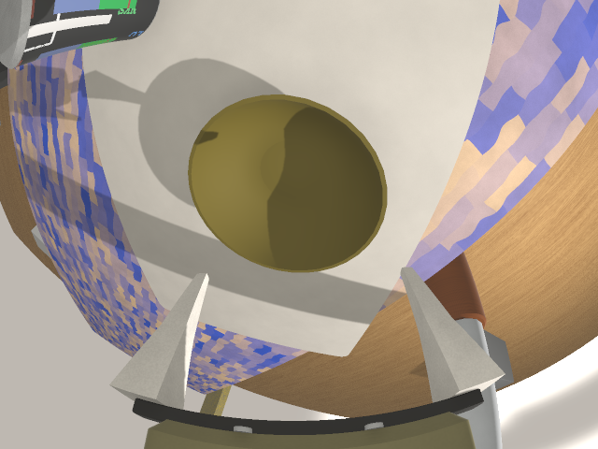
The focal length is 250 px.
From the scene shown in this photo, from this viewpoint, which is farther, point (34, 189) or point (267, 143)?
point (34, 189)

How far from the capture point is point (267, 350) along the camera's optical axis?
45.2 centimetres

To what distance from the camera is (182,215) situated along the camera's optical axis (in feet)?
0.869

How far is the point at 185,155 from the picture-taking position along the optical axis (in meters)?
0.216

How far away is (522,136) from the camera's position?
14.0cm

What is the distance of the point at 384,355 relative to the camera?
1.937 m

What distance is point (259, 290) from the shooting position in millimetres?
322

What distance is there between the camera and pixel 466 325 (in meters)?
0.247

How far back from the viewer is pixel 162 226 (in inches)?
11.22

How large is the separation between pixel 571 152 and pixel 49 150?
5.585 ft

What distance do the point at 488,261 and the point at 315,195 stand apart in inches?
54.45

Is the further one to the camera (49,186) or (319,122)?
(49,186)

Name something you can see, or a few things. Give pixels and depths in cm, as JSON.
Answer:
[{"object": "bowl", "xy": [288, 183], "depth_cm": 21.0}]

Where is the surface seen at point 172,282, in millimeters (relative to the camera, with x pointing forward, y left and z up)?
(363, 203, -92)

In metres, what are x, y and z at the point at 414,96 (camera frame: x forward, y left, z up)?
(0.149, -0.081, 0.090)

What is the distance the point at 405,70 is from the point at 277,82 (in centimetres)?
9.1

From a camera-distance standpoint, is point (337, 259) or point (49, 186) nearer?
point (337, 259)

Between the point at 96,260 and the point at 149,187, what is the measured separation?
0.319 metres
